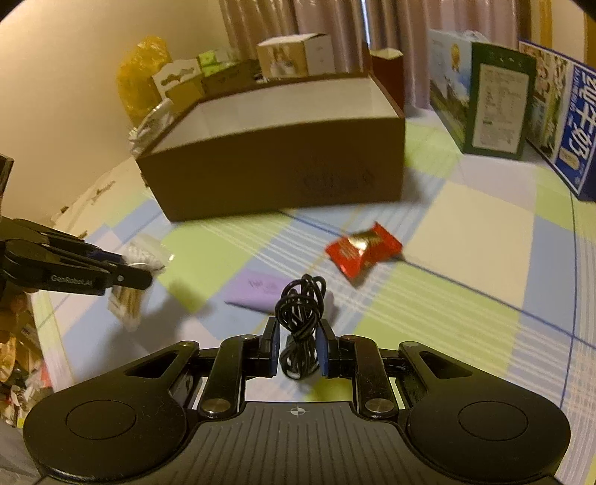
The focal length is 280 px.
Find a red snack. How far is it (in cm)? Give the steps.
Location: (354, 253)
Opposite edges: (355, 233), (373, 264)
Size in the image = √((373 − 355)² + (264 − 233)²) = 36 px
Actual size ≈ 3.6 cm
Depth = focal length × actual size / size in the image = 280 × 3.6 / 36 = 28.0 cm
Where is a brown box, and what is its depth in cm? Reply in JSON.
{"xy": [323, 140], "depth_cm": 28.6}
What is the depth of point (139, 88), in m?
1.157
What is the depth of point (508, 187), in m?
0.326
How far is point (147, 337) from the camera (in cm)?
26.5
